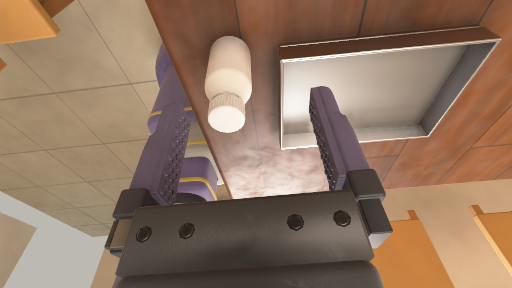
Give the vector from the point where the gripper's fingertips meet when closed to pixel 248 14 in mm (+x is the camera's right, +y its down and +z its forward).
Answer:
(-3, -112, 107)

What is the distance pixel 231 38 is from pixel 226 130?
0.351 feet

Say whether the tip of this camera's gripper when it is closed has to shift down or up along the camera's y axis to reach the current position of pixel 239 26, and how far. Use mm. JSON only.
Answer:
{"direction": "up", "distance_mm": 104}

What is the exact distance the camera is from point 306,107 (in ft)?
1.064

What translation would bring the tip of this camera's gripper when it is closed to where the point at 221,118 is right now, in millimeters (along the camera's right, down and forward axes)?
(-24, -1, 66)

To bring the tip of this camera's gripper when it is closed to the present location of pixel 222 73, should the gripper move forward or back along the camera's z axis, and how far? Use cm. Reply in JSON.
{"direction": "forward", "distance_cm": 7.7}

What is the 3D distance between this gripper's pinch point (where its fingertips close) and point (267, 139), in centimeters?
25.9

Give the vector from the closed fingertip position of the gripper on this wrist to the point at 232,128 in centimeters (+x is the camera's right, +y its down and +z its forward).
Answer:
(-1.6, 0.7, 7.6)

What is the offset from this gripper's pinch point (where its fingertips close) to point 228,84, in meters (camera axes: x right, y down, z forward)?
(-0.019, -0.032, 0.074)

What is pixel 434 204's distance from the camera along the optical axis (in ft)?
6.204

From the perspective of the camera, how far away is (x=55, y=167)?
1.711m

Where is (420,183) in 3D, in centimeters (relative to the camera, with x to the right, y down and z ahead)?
(37.6, 9.0, 52.5)

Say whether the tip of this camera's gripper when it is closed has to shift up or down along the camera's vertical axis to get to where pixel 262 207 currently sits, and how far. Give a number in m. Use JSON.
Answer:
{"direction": "down", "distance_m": 0.040}

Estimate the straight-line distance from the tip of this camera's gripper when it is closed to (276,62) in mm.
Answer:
171

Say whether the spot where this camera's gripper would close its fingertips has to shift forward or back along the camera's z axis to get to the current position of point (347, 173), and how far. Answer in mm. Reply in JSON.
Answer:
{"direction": "back", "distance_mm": 45}

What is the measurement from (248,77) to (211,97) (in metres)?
0.040

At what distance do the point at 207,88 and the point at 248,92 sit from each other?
38 mm

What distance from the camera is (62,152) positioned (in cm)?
158.2

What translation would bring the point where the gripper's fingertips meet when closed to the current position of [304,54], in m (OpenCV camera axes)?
(0.056, -0.072, 0.111)

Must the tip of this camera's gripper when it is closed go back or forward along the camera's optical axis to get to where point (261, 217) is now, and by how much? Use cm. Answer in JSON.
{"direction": "back", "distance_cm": 6.2}
